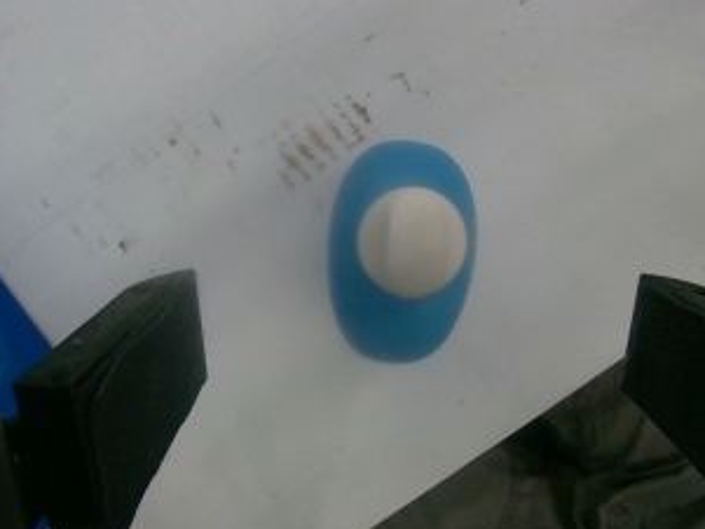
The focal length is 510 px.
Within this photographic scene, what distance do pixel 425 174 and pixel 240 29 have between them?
235 mm

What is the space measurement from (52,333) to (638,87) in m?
0.425

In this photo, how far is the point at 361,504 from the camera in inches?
14.04

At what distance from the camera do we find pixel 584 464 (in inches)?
20.16

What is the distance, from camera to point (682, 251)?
342mm

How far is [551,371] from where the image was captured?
1.145ft

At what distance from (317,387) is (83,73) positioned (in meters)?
0.258

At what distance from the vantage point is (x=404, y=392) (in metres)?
0.349

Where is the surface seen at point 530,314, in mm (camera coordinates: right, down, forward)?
(122, 34, 345)

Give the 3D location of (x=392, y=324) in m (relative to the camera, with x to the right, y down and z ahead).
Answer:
(0.013, 0.020, 0.171)

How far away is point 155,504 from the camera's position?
0.355 m

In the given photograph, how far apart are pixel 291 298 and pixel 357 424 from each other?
0.323 ft

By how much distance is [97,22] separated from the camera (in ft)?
1.073

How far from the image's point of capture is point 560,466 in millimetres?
528

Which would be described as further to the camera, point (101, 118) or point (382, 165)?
point (101, 118)

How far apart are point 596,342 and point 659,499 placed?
0.746ft

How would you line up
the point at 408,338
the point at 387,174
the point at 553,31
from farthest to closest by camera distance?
the point at 553,31
the point at 408,338
the point at 387,174

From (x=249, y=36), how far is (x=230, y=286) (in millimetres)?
164

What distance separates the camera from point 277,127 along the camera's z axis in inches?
13.12

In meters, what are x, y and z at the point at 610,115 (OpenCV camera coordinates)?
(0.172, -0.099, 0.333)

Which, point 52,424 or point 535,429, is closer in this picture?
point 52,424

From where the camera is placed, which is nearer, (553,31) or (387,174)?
(387,174)

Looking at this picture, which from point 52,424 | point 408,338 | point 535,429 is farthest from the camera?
point 535,429
